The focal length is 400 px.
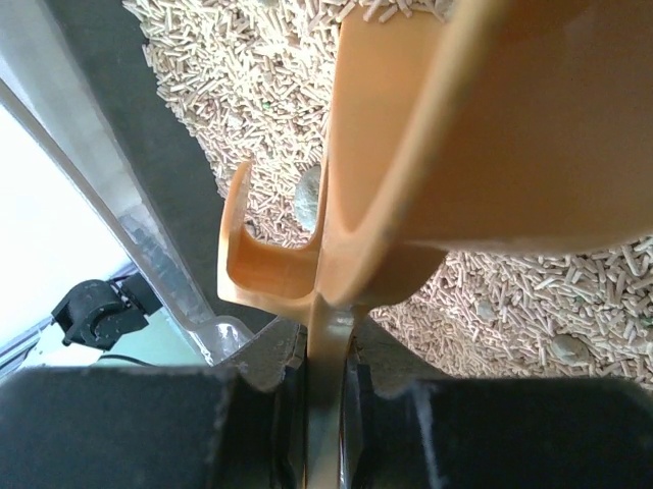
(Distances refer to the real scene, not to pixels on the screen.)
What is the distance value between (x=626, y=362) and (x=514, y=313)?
1.33 inches

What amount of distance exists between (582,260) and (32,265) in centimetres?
90.2

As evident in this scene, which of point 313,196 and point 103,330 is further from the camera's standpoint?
point 103,330

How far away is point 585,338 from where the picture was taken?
0.407 feet

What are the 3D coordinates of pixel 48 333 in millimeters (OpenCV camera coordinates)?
(-368, 117, 516)

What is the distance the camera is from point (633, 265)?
101 mm

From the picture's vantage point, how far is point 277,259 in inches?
4.49

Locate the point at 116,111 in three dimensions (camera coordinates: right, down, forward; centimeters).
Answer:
(-9.0, -5.6, 16.7)

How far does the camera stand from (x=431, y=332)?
0.181 meters

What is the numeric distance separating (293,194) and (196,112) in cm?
5.5

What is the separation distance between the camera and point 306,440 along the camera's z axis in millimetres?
99

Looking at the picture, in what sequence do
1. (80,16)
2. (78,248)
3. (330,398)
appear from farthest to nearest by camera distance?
(78,248) > (80,16) > (330,398)

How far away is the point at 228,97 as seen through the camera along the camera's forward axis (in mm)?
156

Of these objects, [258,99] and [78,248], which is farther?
[78,248]

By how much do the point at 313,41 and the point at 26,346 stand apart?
95.7 cm

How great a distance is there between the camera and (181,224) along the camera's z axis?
8.22 inches

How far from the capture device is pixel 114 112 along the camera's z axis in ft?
0.548
